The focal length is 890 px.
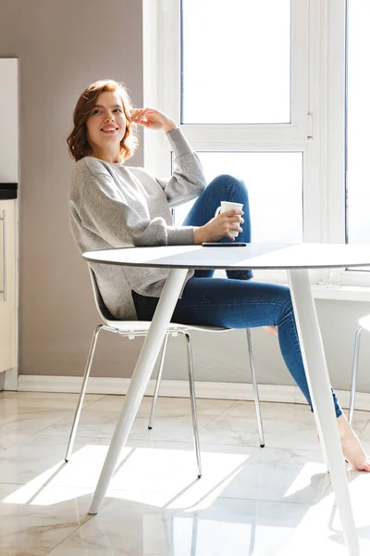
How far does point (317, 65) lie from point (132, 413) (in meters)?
1.95

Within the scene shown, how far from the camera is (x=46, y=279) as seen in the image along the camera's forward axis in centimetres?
383

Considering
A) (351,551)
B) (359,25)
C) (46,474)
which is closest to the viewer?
(351,551)

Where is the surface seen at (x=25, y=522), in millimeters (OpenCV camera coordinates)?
(-407, 622, 2271)

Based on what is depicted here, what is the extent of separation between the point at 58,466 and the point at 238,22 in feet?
6.63

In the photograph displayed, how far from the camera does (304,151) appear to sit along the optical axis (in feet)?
12.2

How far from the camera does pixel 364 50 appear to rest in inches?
141

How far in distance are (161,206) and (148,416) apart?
2.84 feet

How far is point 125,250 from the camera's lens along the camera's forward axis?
238 cm

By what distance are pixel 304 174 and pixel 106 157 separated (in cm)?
103

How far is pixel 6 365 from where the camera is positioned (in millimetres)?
3783

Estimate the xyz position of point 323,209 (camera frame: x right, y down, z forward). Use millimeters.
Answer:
(575, -283, 3701)

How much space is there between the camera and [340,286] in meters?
3.67

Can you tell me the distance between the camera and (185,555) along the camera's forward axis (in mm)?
2041

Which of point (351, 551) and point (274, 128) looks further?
point (274, 128)

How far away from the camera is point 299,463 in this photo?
9.17 ft

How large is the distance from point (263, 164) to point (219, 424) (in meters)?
1.14

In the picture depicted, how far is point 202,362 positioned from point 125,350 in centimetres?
33

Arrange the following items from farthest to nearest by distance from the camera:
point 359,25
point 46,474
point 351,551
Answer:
point 359,25, point 46,474, point 351,551

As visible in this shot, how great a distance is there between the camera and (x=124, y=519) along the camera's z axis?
229 cm

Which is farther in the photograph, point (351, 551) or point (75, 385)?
point (75, 385)

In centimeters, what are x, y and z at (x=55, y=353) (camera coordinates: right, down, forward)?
(-56, 33, 386)
